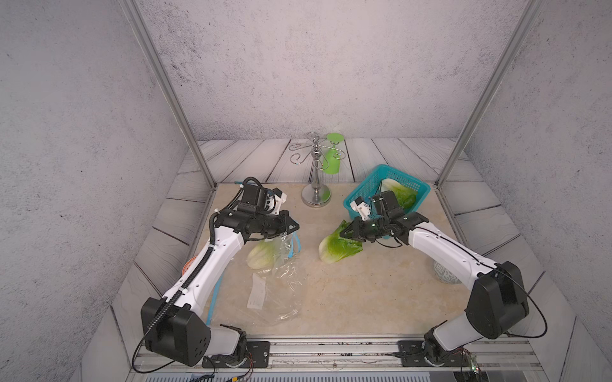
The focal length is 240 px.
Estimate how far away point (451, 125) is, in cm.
103.1
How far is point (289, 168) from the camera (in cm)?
121.9
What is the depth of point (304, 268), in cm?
94.1
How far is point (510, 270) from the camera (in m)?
0.448
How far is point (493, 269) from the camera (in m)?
0.457
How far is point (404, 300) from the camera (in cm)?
85.7
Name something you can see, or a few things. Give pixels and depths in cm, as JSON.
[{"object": "silver metal cup stand", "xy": [318, 156], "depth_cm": 97.6}, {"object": "green plastic cup", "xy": [331, 160], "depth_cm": 108.3}]
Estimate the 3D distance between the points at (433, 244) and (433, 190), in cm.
77.1
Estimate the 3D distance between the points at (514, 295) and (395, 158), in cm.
81.6
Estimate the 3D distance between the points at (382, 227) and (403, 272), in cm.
34.0
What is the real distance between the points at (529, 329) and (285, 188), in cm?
106.5
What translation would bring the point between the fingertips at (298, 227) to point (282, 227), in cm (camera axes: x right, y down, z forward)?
-4.0, -1.1, -9.5
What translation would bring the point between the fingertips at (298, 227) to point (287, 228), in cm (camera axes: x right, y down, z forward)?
-2.5, -0.8, -10.7
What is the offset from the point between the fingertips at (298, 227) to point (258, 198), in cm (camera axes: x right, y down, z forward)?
-9.4, -9.1, -15.1
